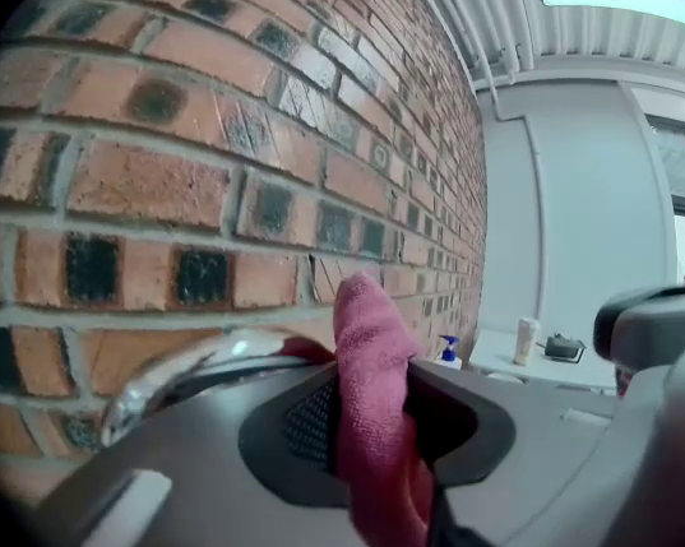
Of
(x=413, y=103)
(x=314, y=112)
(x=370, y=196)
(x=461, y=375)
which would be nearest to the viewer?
(x=461, y=375)

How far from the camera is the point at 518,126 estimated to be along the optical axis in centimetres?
83.3

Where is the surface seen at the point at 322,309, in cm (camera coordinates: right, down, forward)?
(-2.2, 3.8, 20.6)

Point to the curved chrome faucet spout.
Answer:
(176,374)

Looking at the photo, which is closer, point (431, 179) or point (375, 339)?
point (375, 339)

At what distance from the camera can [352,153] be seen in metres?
0.208

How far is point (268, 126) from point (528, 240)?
1.395 metres

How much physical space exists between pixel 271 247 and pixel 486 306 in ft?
4.305

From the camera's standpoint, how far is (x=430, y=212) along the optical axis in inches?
14.81

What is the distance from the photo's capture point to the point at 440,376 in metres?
0.067

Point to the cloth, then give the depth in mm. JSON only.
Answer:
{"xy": [374, 393], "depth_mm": 74}

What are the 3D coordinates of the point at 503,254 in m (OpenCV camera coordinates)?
(1.002, -0.119, 0.961)

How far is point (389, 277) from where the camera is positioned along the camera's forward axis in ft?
0.948

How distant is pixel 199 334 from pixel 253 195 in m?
0.114

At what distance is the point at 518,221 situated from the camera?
35.20 inches

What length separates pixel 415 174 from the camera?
31.6 cm

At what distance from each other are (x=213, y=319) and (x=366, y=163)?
0.237 metres

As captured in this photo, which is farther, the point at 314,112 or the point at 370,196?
the point at 370,196

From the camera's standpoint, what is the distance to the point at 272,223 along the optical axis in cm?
15.8
